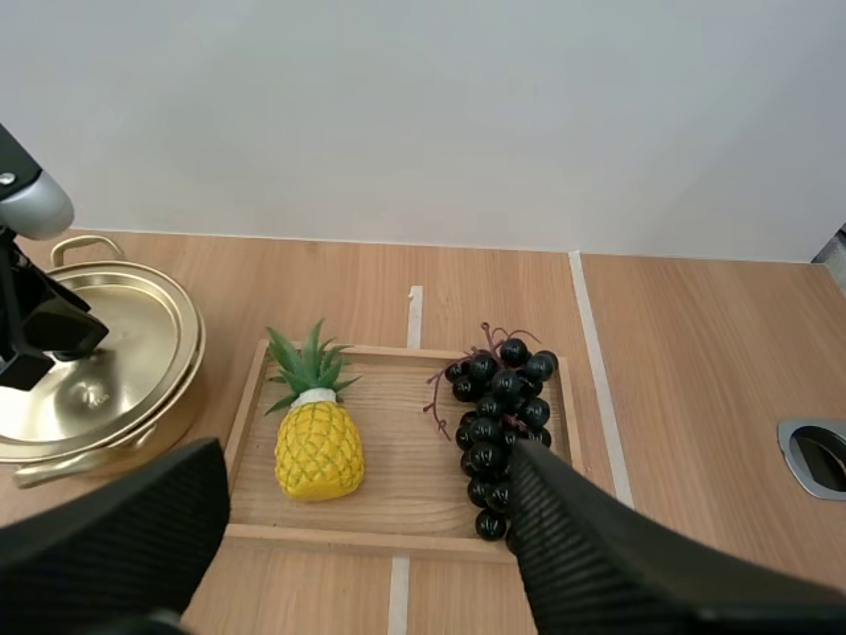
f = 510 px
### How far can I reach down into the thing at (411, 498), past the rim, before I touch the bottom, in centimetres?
about 1.6 cm

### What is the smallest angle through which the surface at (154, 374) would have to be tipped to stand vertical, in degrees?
about 86 deg

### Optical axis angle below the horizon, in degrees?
about 52 deg

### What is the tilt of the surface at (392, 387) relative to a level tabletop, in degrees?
about 1 deg

